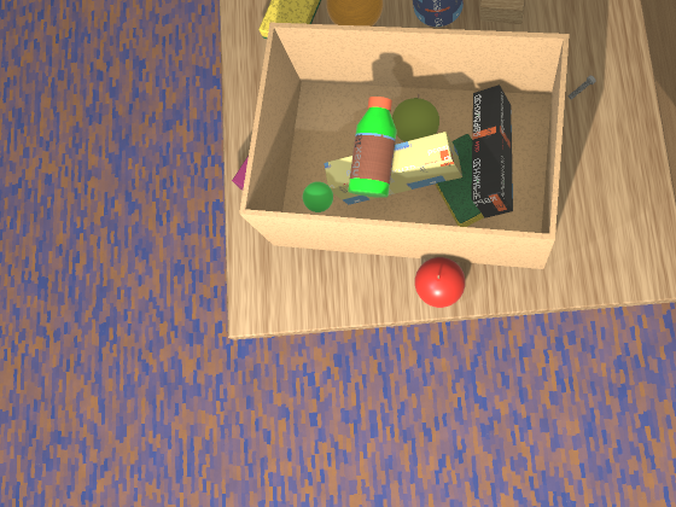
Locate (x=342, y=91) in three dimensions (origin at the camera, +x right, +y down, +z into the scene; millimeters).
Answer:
(6, -241, 1175)

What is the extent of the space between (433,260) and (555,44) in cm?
31.3

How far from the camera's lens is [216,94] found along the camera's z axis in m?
2.024

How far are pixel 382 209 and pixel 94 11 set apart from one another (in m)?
1.377

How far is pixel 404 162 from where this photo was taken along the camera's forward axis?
3.306ft

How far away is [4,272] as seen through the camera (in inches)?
79.34

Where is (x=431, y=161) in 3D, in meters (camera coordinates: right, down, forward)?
(0.118, -0.117, 0.997)

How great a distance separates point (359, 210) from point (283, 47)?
0.816ft

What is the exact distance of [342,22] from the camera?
3.760 ft

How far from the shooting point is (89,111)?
2.076 m

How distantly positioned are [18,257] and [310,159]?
1.158 m

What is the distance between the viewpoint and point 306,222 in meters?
0.980

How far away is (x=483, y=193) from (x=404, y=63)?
0.225m

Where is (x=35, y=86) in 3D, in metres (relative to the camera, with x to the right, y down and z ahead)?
(-0.803, -0.445, 2.121)

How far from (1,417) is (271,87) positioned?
129.7 cm

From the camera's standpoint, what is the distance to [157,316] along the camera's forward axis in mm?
1919

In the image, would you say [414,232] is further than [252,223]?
No

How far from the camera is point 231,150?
1188 millimetres

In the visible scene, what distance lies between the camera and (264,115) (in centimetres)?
102.5
